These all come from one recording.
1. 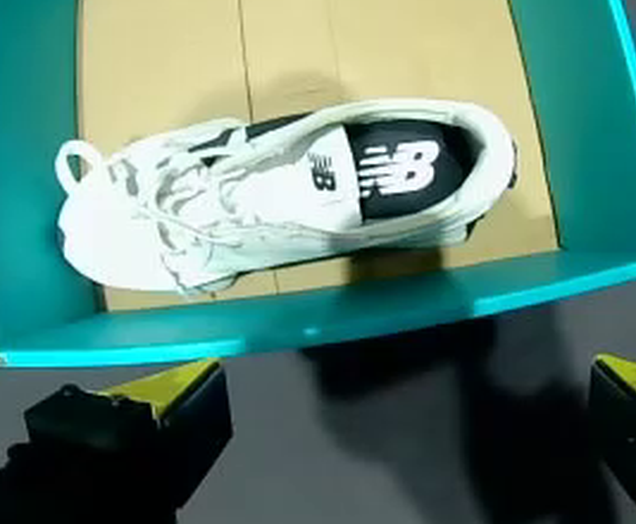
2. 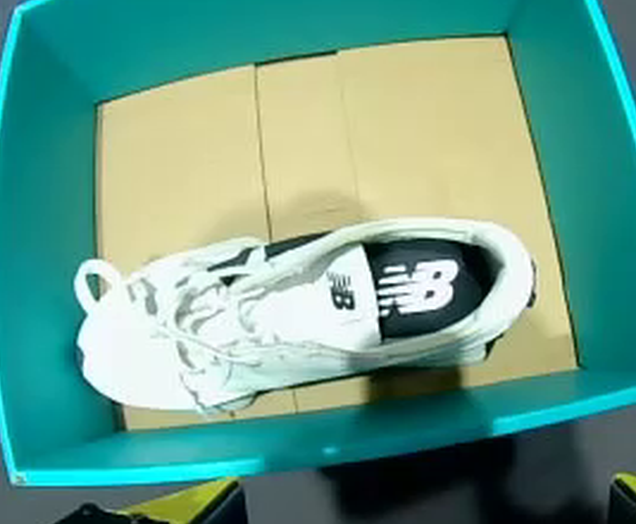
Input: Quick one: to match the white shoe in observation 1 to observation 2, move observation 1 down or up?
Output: down
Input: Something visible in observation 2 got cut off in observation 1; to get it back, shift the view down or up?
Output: up
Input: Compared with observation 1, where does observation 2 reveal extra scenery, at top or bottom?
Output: top
